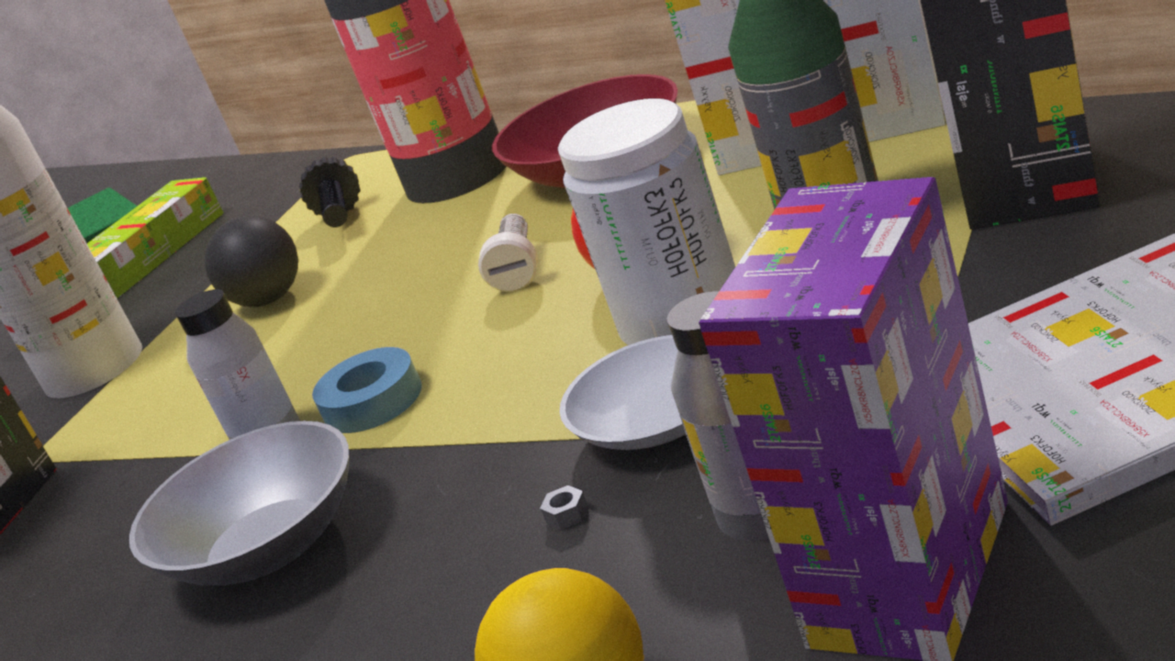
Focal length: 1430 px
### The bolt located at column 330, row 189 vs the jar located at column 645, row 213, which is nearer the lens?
The jar.

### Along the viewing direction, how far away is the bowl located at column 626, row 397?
773 mm.

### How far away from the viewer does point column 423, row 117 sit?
1085 mm.

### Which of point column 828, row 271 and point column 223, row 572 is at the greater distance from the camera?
Point column 223, row 572.

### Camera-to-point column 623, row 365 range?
783 mm.

